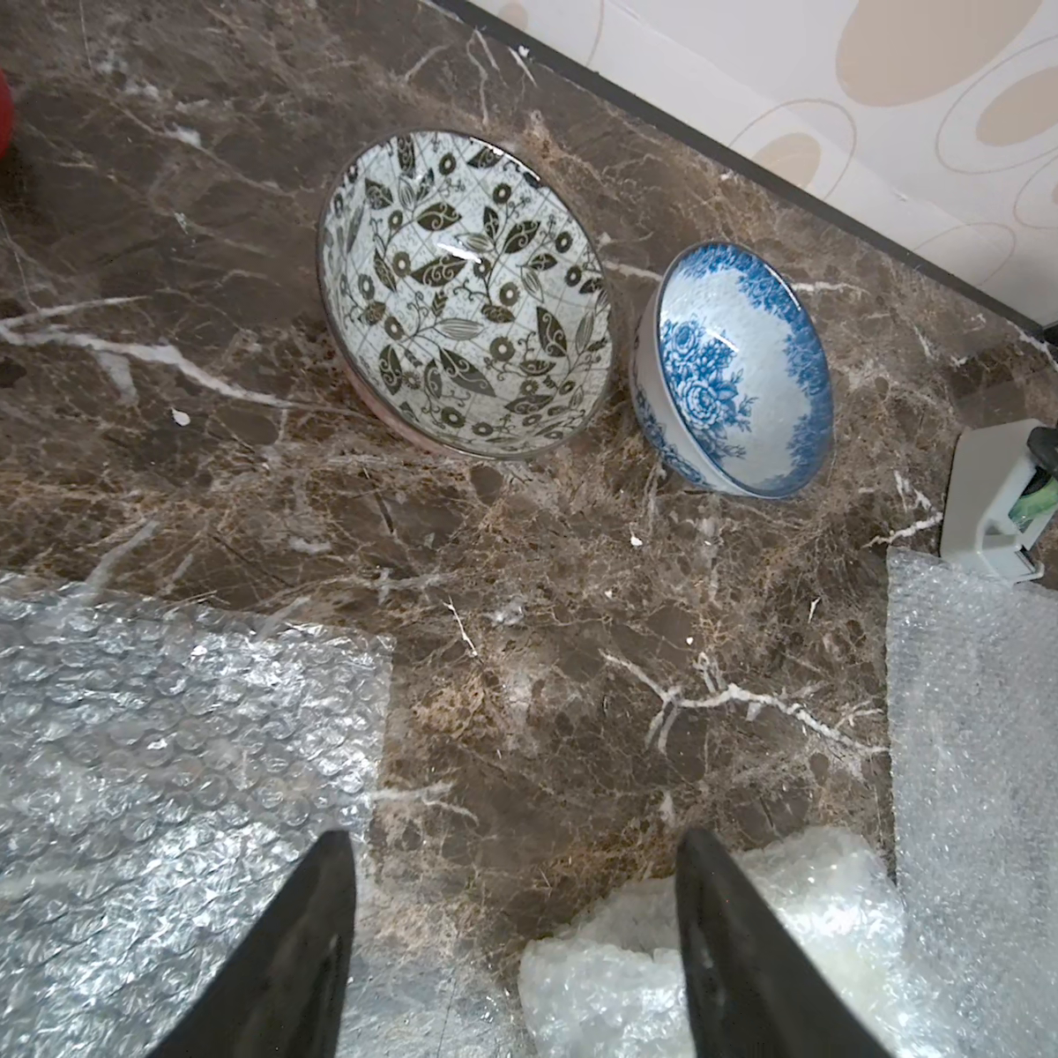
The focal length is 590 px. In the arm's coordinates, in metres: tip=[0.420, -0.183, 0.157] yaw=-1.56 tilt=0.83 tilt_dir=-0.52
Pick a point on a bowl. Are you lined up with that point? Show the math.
Bowl: pixel (728, 361)
Where the gripper would land if it went straight down: (326, 759)
Error right in the picture ≈ 0.199 m
Error up in the picture ≈ 0.184 m
Picture right, in the arm's axes = (cos(yaw), sin(yaw)) = (cos(-1.56), sin(-1.56)) = (0.011, -1.000)
Picture up, in the arm's axes = (-sin(yaw), cos(yaw)) = (1.000, 0.011)
Move = error right × picture right + error up × picture up = 0.199 × (0.011, -1.000) + 0.184 × (1.000, 0.011) = (0.186, -0.197) m
Target = tip + move = (0.420, -0.183) + (0.186, -0.197) = (0.606, -0.380) m
Distance to move = √(0.186² + (-0.197)²) = 0.271 m
Lined up (within 0.02 m)? 0.271 ≥ 0.02, so no
